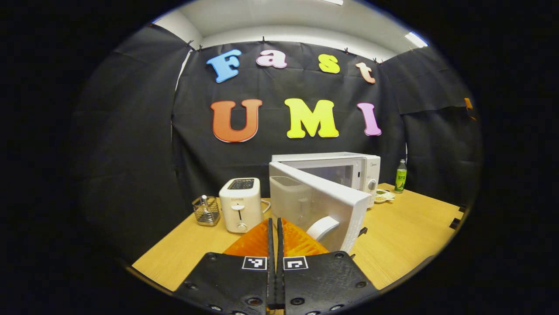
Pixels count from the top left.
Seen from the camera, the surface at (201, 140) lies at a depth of 27.2 in.
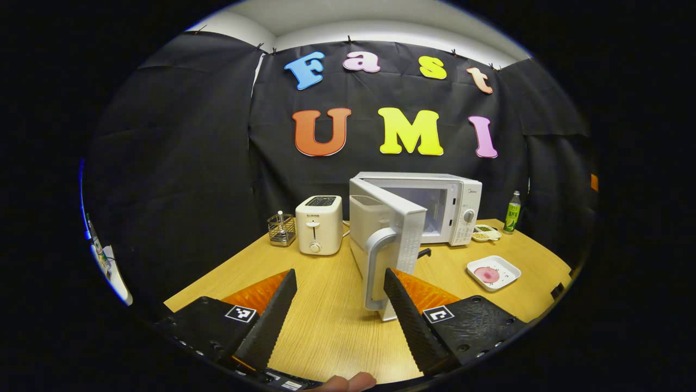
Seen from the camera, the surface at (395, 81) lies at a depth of 28.2 in.
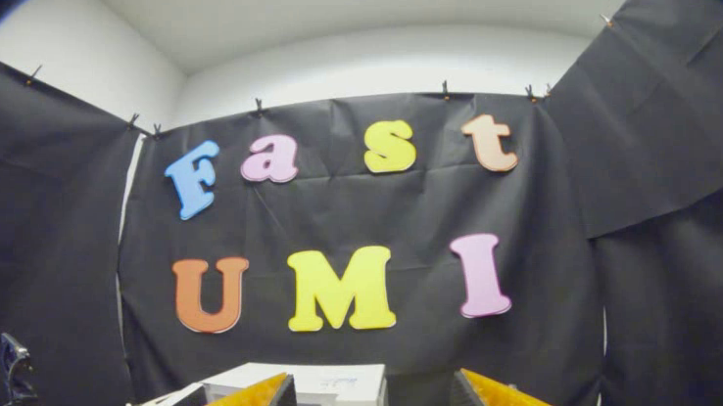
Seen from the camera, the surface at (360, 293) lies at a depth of 37.8 in.
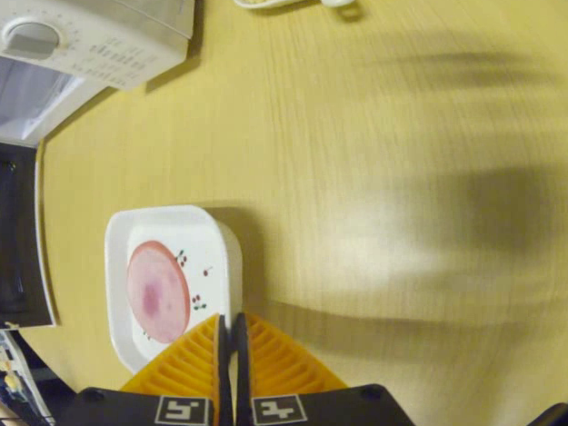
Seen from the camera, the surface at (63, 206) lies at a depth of 12.3 in.
